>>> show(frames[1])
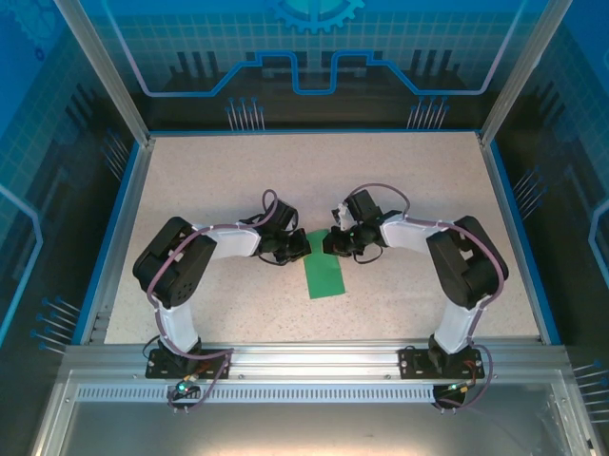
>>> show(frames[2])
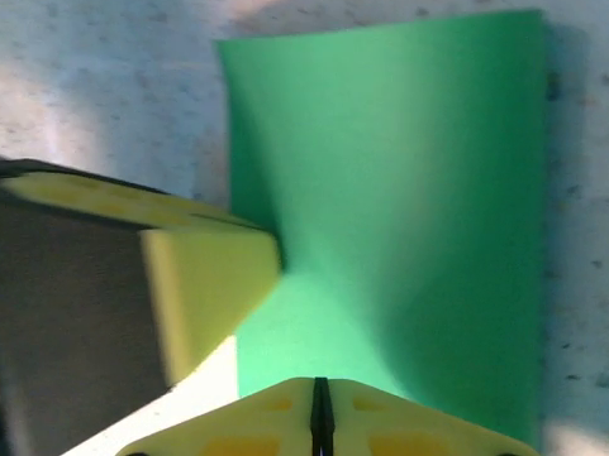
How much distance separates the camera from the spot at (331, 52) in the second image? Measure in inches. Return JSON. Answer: {"estimate_in": 4.2}
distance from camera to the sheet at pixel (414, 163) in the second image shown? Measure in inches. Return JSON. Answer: {"estimate_in": 3.9}
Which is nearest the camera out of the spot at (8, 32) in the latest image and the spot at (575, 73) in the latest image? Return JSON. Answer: {"estimate": "spot at (575, 73) in the latest image"}
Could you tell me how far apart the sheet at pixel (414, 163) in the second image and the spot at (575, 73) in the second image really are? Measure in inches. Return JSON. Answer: {"estimate_in": 1.3}
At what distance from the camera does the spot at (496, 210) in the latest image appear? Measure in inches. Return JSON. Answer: {"estimate_in": 3.5}
